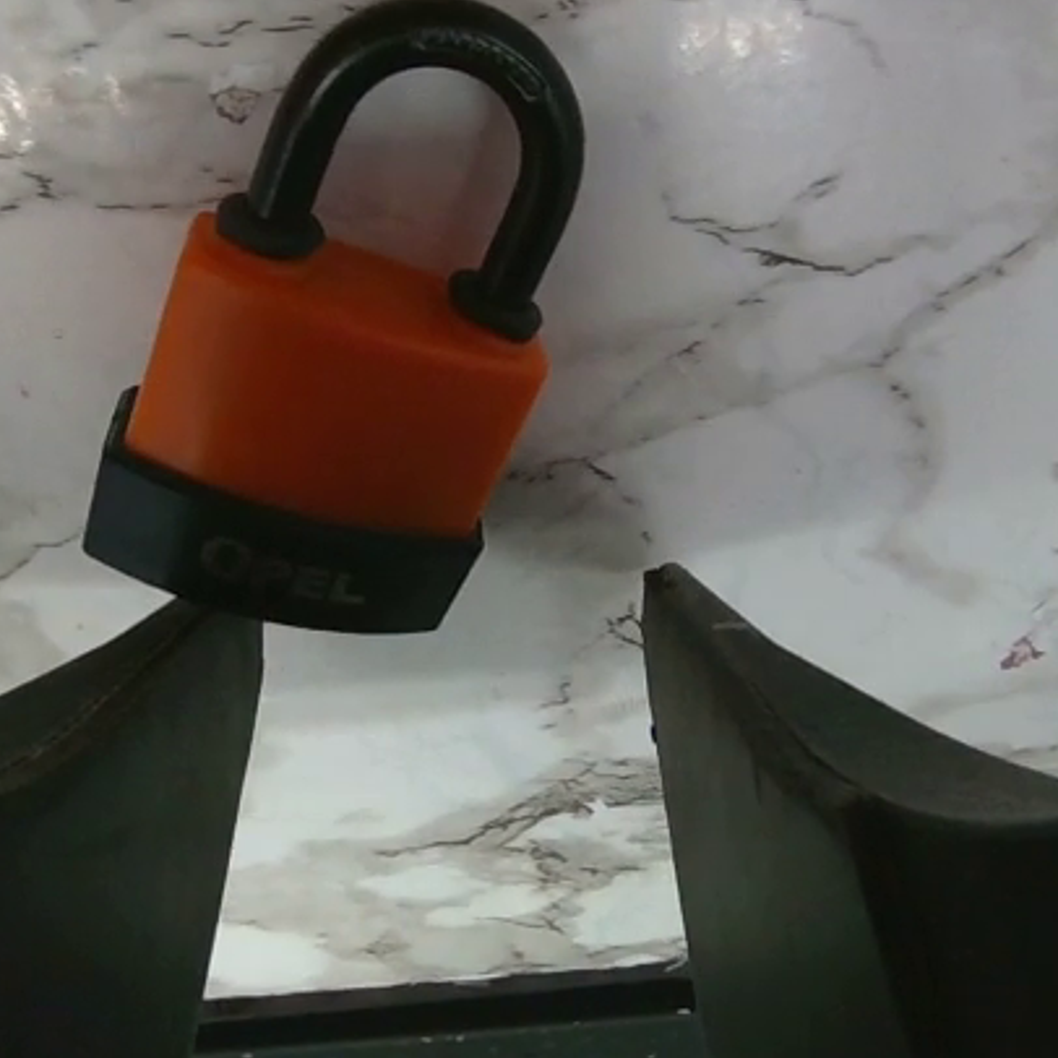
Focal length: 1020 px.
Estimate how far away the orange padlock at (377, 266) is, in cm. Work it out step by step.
Real size ~ 6.8 cm
Opposite edges: (248, 612), (477, 2)
Size in the image = sqrt((477 - 248)**2 + (612 - 2)**2) = 652 px
Depth = focal length * real size / size in the image = 1020 * 6.8 / 652 = 10.6 cm
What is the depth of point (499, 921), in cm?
22.8
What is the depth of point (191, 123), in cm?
11.0
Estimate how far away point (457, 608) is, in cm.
16.1
